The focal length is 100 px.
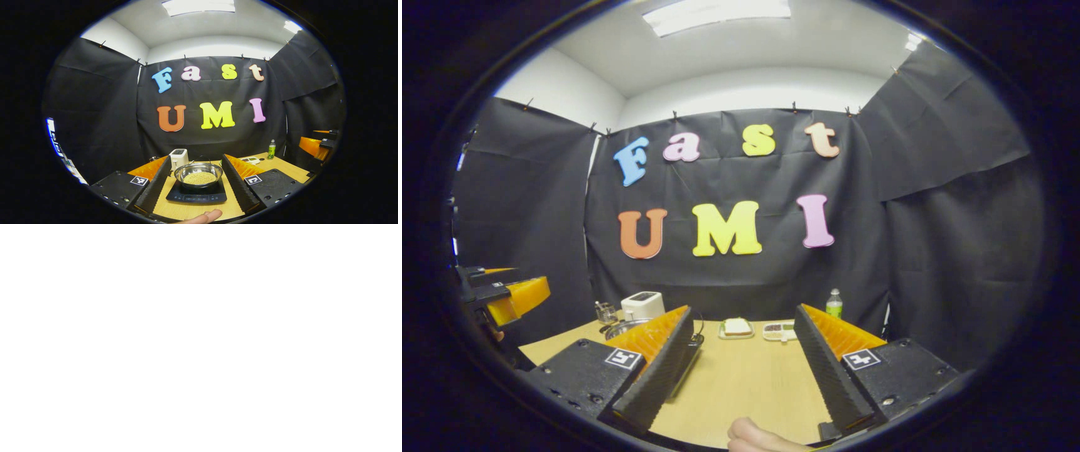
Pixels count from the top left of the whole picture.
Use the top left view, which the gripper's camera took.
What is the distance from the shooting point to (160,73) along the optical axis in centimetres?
104.5

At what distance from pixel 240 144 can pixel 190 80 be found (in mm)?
945

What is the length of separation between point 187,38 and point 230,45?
1027mm

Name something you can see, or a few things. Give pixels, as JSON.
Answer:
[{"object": "cooktop", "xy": [196, 194]}]

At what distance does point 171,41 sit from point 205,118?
2183mm

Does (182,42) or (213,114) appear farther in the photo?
(182,42)

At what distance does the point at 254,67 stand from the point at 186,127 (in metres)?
1.221

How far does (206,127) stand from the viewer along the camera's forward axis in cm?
97.2

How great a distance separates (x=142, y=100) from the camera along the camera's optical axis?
0.978 meters

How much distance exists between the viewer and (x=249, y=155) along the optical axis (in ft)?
2.861

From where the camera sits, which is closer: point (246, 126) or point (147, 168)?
point (147, 168)

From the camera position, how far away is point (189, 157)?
35.42 inches

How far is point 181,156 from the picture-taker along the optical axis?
2.067ft

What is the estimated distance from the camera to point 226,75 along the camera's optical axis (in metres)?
1.057

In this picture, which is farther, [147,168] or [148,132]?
[148,132]

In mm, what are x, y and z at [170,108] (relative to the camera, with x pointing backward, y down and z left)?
(-987, -58, 280)

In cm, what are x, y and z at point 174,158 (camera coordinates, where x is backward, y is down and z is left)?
(-60.9, 35.3, 15.7)

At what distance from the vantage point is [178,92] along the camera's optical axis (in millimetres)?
1017
